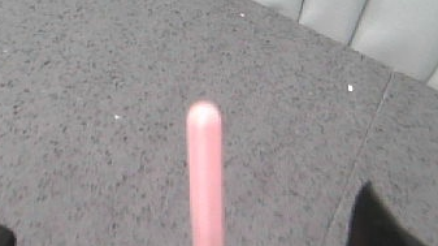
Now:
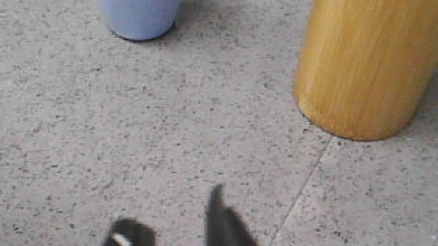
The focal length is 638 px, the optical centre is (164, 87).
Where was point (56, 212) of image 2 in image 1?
out of view
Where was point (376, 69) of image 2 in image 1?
out of view
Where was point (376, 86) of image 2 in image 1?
out of view
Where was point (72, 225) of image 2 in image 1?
out of view
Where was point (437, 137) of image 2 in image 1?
out of view
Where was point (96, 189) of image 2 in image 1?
out of view
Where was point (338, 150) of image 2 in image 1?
out of view
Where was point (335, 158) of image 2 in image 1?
out of view
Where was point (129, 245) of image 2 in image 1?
on the gripper
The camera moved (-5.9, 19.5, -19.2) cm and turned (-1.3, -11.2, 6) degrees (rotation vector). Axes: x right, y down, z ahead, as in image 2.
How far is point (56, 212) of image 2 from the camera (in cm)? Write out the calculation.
In image 1: out of view, so can't triangulate
Estimated depth ~ 37.5 cm
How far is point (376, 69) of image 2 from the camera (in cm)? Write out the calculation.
In image 1: out of view, so can't triangulate
Estimated depth ~ 36.9 cm
